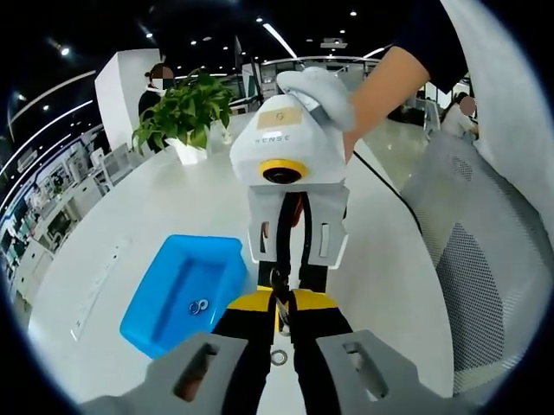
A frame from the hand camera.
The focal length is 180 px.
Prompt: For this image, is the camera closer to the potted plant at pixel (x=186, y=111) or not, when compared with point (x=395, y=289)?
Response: No.

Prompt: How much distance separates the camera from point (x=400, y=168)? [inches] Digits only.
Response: 83.0

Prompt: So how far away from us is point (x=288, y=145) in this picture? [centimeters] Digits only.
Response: 8.8

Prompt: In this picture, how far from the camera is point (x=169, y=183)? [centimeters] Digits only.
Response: 51.7

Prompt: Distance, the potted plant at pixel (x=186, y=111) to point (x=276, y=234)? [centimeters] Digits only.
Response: 47.9

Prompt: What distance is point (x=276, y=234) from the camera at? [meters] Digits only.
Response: 0.149

